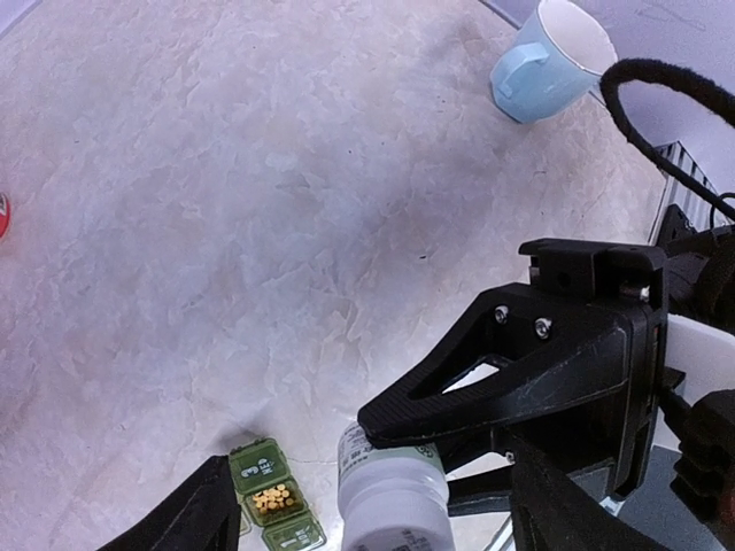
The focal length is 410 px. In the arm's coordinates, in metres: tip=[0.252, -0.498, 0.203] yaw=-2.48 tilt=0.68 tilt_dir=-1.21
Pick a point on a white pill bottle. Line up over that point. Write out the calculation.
White pill bottle: pixel (394, 490)
Spot straight below the gripper: (373, 476)
Offset right in the picture ~ 0.003 m
Offset up in the picture ~ -0.001 m
Picture right, in the arm's axes = (cos(yaw), sin(yaw)) = (cos(-2.48), sin(-2.48)) = (-0.789, -0.614)
Picture up, in the arm's axes = (-sin(yaw), cos(yaw)) = (0.614, -0.789)
Move = offset right * picture right + offset up * picture up = 0.003 * (-0.789, -0.614) + (-0.001) * (0.614, -0.789) = (-0.003, -0.001) m
New position = tip + move = (0.252, -0.498) + (-0.003, -0.001) = (0.249, -0.499) m
Length of the move = sqrt((-0.003)**2 + (-0.001)**2) = 0.003 m
Lined up before moving (within 0.02 m)? 0.003 < 0.02, so yes
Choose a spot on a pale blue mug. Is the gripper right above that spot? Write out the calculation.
Pale blue mug: pixel (563, 51)
Spot straight below the gripper: (373, 476)
Offset right in the picture ~ 0.170 m
Offset up in the picture ~ 0.240 m
Picture right, in the arm's axes = (cos(yaw), sin(yaw)) = (cos(-2.48), sin(-2.48)) = (-0.789, -0.614)
Picture up, in the arm's axes = (-sin(yaw), cos(yaw)) = (0.614, -0.789)
Move = offset right * picture right + offset up * picture up = 0.170 * (-0.789, -0.614) + 0.240 * (0.614, -0.789) = (0.013, -0.294) m
New position = tip + move = (0.252, -0.498) + (0.013, -0.294) = (0.265, -0.792) m
Length of the move = sqrt(0.013**2 + (-0.294)**2) = 0.294 m
Lined up (within 0.02 m)? 0.294 >= 0.02, so no
